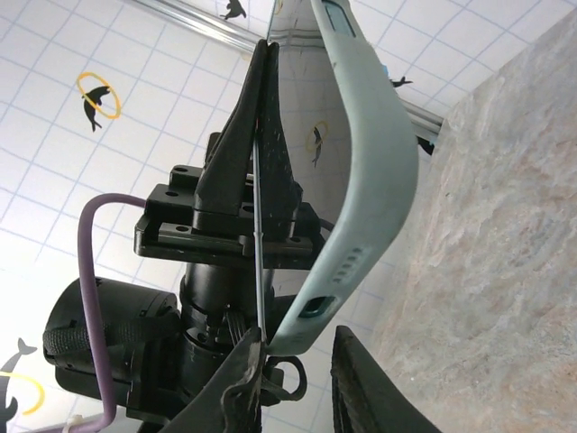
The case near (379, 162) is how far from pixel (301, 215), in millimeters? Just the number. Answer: 110
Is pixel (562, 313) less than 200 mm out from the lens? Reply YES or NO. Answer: NO
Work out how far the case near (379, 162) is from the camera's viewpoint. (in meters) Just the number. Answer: 0.052
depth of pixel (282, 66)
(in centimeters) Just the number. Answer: 14.8
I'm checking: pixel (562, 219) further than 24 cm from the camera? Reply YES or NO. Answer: YES
